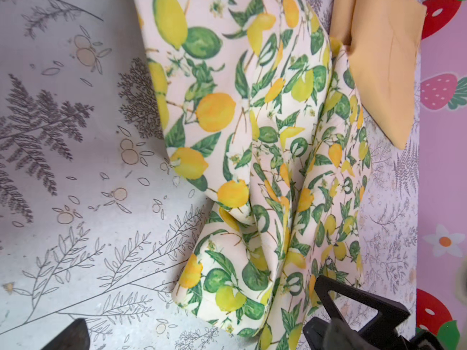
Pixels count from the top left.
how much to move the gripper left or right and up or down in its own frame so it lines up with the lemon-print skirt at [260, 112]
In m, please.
The gripper should go 0.042 m right and 0.051 m up.

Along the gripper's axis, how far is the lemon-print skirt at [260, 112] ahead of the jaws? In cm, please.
About 14.7 cm.

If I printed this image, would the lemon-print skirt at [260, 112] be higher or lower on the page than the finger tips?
In the image, the lemon-print skirt at [260, 112] appears higher than the finger tips.

